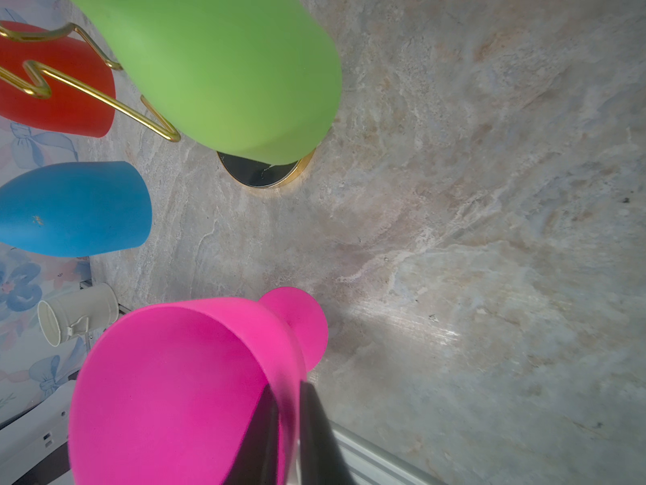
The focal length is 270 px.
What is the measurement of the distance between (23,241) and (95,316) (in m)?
0.452

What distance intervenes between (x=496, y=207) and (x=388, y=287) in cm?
12.4

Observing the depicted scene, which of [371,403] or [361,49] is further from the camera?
[371,403]

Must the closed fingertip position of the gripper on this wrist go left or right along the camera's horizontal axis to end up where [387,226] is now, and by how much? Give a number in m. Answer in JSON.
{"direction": "right", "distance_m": 0.081}

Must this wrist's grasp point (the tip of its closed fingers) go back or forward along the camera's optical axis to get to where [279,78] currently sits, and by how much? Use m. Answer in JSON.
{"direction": "forward", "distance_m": 0.021}

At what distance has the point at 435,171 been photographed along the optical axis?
0.918 feet

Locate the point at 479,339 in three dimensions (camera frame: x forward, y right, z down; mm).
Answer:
(292, 152, 90)

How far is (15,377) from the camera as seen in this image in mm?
531

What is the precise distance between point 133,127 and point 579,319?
63.3cm

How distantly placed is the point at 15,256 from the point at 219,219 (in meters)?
0.506

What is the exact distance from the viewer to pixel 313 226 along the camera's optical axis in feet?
1.117

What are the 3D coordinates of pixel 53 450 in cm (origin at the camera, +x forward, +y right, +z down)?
(33.7, -38.3, 27.8)

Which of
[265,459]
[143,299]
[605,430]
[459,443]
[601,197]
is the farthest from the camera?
[143,299]

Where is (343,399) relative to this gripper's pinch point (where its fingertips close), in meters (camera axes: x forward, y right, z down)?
(0.275, 0.039, 0.145)

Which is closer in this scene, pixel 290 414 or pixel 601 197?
pixel 290 414

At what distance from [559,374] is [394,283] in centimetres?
15.4

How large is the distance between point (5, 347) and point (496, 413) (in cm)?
89.4

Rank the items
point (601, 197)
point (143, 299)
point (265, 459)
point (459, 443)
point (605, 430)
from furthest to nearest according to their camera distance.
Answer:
point (143, 299) → point (459, 443) → point (605, 430) → point (601, 197) → point (265, 459)

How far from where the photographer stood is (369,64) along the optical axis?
284mm

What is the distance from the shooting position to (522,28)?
0.238 metres

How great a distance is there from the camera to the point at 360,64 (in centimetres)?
28.7

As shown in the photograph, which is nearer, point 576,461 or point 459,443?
point 576,461

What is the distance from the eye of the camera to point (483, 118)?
0.847 feet

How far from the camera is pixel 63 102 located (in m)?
0.214

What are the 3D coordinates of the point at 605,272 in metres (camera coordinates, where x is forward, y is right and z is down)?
(0.248, 0.222, 0.022)

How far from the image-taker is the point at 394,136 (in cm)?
28.8

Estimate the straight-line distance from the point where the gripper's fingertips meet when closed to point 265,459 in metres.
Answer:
0.032
